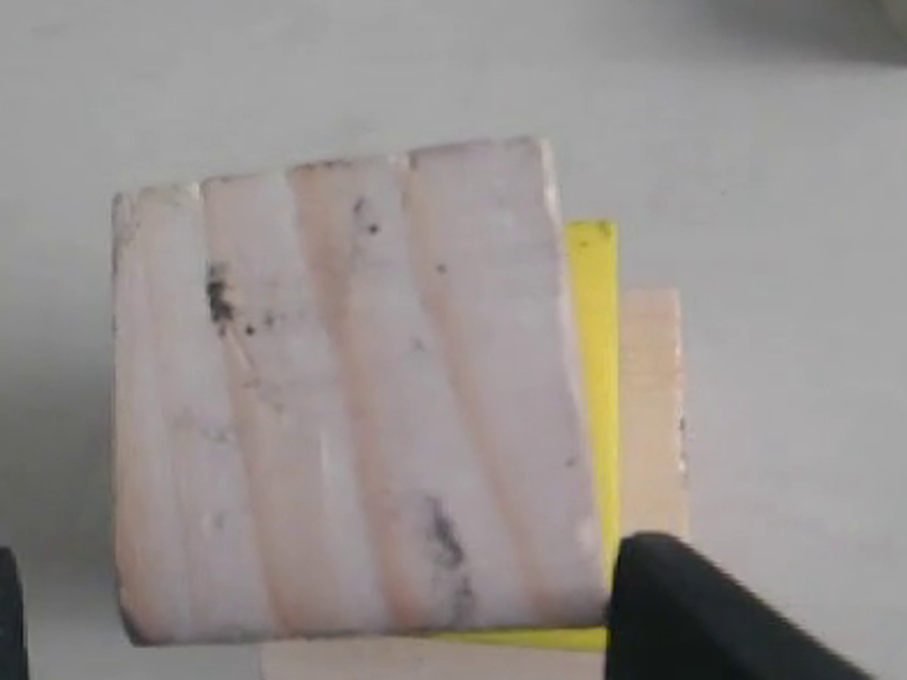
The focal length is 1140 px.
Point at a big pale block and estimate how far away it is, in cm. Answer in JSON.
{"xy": [355, 422], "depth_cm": 11.7}
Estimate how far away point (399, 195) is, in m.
0.12
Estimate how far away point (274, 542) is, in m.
0.12
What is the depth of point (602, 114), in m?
0.31
